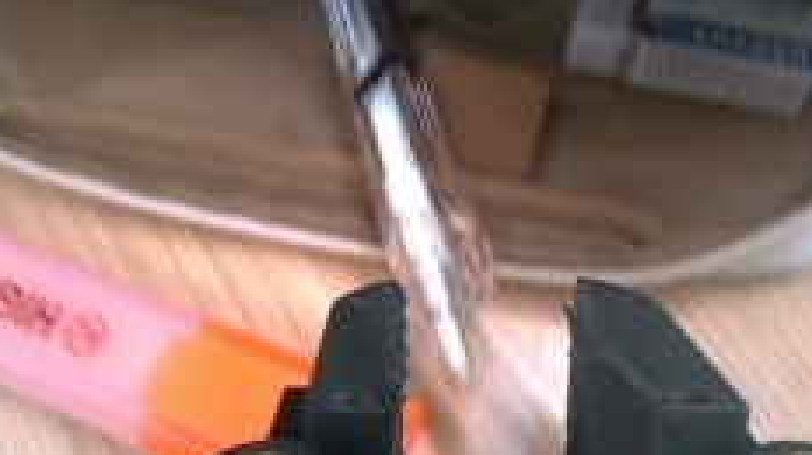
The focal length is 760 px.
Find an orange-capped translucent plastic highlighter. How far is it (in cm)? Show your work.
Pixel: (162, 379)
Endpoints: (22, 395), (74, 269)
Apparent size = √((74 − 22)² + (395 − 269)²) = 136 px
Real size ≈ 2.3 cm
Depth = focal length × real size ÷ apparent size = 760 × 2.3 ÷ 136 = 12.9 cm
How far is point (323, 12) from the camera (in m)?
0.158
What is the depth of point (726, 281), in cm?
13.7
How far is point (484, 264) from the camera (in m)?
0.126
